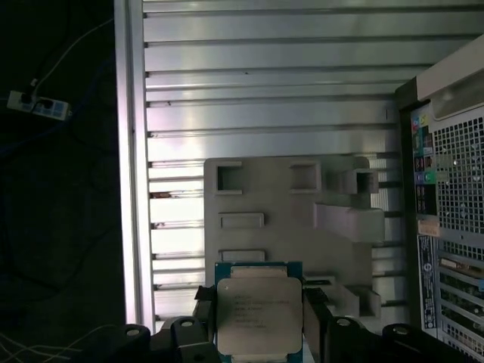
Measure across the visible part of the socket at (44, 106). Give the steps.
Real size ≈ 24.7 cm
Opposite edges: (8, 98), (71, 113)
Apparent size = √((71 − 8)² + (113 − 98)²) = 65 px
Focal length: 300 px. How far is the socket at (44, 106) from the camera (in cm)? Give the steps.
Depth = focal length × real size ÷ apparent size = 300 × 24.7 ÷ 65 = 114.0 cm
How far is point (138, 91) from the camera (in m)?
0.390
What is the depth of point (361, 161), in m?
0.394
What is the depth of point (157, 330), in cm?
38.2
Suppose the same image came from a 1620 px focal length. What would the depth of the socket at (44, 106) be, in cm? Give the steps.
Depth = focal length × real size ÷ apparent size = 1620 × 24.7 ÷ 65 = 615.6 cm
